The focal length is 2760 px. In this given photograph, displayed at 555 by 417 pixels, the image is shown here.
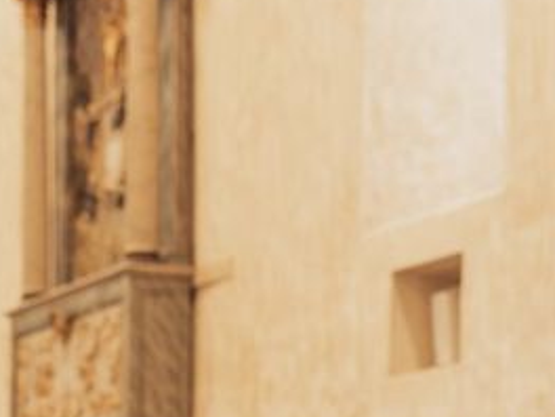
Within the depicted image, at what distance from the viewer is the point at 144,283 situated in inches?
766

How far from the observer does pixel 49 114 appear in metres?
22.1

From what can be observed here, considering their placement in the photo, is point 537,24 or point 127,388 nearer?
point 537,24

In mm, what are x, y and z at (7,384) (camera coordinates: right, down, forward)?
(-2291, 1489, 23371)

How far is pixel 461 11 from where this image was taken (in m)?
17.4

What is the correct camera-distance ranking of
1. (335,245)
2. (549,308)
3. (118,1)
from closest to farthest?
(549,308), (335,245), (118,1)

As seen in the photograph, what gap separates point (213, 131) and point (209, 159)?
20cm

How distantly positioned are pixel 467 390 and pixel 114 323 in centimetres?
462

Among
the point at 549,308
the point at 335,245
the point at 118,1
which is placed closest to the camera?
the point at 549,308

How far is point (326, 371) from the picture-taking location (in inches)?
689

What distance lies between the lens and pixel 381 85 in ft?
56.7

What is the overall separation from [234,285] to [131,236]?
110 centimetres

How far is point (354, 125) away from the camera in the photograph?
17.4m

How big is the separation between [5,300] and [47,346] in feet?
8.06

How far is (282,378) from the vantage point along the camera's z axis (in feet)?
59.4

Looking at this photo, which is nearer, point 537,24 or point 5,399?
point 537,24

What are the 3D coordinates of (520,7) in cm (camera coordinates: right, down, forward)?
(136, -113, 1549)

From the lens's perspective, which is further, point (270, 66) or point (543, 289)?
point (270, 66)

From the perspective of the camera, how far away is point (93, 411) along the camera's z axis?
20030 millimetres

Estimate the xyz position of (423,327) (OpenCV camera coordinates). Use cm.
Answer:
(88, 72, 1674)

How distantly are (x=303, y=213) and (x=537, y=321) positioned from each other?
3.31 metres

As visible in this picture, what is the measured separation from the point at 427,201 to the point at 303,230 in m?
1.13

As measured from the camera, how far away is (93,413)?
2001cm
